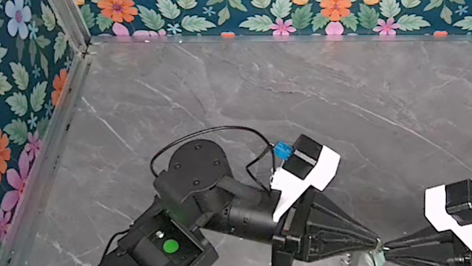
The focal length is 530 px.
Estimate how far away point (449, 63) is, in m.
1.197
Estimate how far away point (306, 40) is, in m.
1.251
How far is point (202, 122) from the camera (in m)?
1.088
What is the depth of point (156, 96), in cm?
113.5
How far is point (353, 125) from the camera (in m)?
1.089
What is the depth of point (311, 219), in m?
0.536
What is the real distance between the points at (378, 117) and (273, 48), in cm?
29.3
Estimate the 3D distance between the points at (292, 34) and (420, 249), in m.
0.794
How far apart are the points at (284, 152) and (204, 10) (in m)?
0.760
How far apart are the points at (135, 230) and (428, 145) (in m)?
0.656
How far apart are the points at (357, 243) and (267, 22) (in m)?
0.758
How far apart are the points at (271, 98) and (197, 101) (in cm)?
15.8
